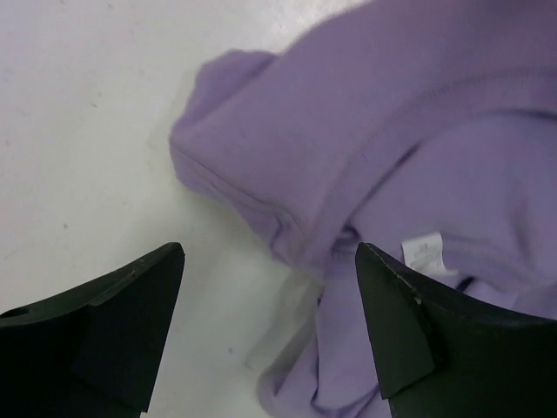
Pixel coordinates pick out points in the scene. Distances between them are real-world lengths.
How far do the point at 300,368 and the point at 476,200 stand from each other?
0.513 ft

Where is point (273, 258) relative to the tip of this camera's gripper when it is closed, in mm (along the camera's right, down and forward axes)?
(1, 16, 98)

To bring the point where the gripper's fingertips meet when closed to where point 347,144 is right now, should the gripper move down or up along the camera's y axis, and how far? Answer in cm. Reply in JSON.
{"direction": "up", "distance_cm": 5.3}

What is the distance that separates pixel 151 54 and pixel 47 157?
96mm

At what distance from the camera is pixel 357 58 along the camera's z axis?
0.175m

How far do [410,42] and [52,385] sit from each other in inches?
7.58

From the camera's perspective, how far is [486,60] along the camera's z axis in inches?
6.57

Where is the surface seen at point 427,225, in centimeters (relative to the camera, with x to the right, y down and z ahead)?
(8.2, 0.6, 18.9)

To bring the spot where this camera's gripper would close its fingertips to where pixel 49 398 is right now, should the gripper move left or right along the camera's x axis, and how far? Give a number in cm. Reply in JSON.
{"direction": "left", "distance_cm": 4.2}

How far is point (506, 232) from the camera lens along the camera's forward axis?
19.1 cm

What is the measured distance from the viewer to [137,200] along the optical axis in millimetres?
231

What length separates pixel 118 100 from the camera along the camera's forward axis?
0.704 ft

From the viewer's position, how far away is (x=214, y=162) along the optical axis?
0.616 feet

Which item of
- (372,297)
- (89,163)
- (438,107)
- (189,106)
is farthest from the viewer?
(89,163)

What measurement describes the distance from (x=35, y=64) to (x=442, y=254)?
10.70 inches

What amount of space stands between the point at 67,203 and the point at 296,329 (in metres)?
0.188

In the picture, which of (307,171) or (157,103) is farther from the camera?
(157,103)

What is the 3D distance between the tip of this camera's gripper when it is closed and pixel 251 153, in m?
0.062

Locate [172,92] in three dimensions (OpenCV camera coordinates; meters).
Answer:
(-0.069, -0.077, 0.215)

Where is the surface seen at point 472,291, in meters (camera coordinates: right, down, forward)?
(0.124, 0.050, 0.219)

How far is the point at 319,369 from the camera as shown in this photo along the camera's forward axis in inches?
8.97

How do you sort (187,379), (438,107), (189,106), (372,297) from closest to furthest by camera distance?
1. (372,297)
2. (438,107)
3. (189,106)
4. (187,379)

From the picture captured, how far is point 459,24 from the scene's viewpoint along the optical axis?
165 millimetres

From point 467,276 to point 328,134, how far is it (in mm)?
129

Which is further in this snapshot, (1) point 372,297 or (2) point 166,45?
(2) point 166,45

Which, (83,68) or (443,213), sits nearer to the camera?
(443,213)

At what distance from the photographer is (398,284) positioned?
0.097 meters
